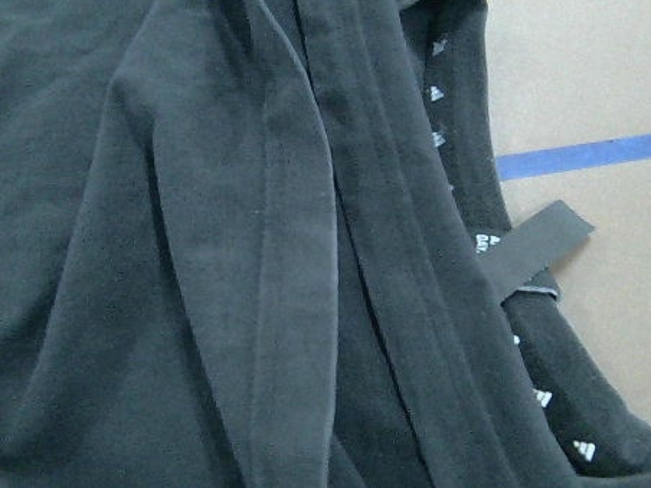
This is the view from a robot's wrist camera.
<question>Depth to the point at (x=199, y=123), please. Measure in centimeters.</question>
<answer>22 centimeters</answer>
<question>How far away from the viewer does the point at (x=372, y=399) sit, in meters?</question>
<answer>0.19 meters</answer>
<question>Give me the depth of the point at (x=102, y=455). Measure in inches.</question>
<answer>7 inches</answer>
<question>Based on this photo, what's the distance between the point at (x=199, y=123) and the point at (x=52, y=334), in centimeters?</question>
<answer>8 centimeters</answer>
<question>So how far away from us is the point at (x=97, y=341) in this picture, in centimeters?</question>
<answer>19 centimeters</answer>
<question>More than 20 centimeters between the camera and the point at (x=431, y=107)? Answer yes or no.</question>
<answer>Yes</answer>
